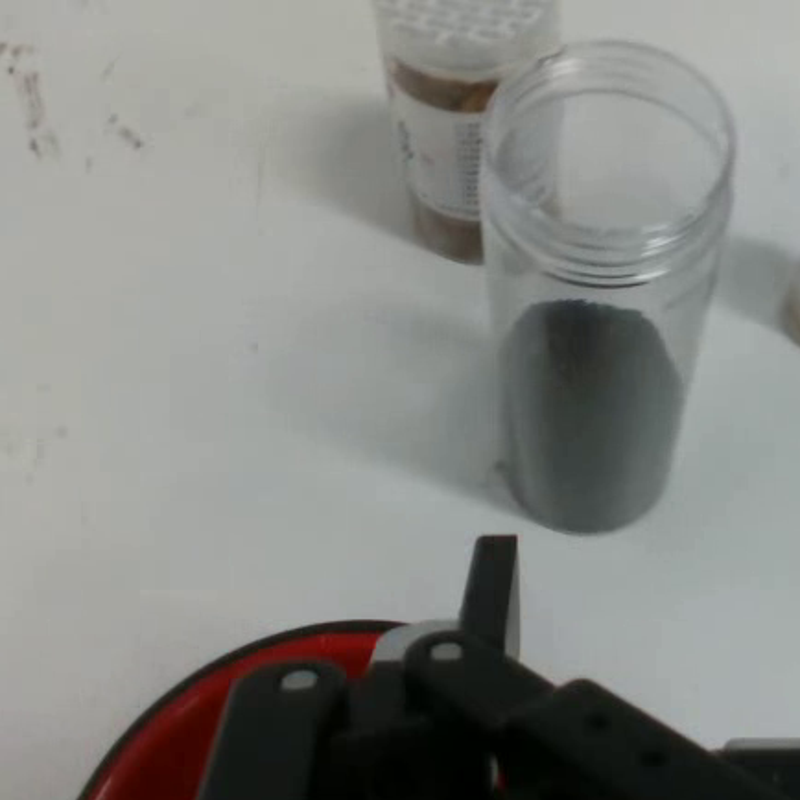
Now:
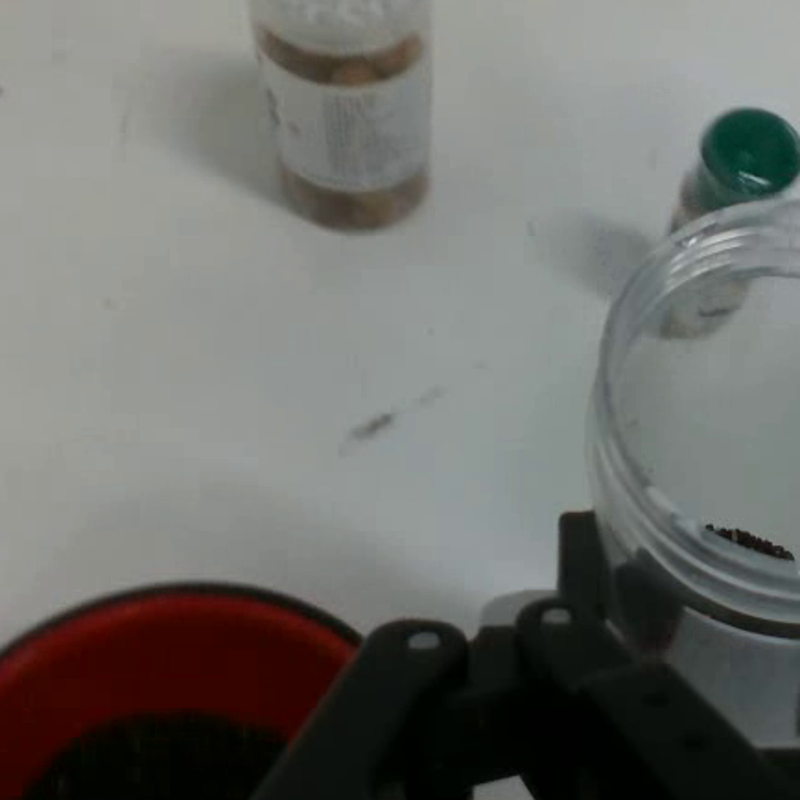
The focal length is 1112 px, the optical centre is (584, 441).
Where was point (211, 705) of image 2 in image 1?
hidden
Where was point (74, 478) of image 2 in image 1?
[223, 516]
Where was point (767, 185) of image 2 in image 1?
out of view
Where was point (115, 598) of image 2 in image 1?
[271, 631]
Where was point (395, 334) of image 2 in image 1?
hidden
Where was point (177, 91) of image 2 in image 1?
[308, 135]
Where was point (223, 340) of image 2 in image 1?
[362, 374]
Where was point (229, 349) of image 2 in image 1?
[367, 383]
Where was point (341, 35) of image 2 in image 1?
[474, 59]
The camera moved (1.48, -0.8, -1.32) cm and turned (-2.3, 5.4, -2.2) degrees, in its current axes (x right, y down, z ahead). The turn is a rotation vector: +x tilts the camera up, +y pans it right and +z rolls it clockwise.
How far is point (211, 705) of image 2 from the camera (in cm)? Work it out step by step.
In image 1: hidden, so can't triangulate
Depth by eye ≈ 37.1 cm
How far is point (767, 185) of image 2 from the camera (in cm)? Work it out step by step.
In image 1: out of view, so can't triangulate
Depth by eye ≈ 38.4 cm
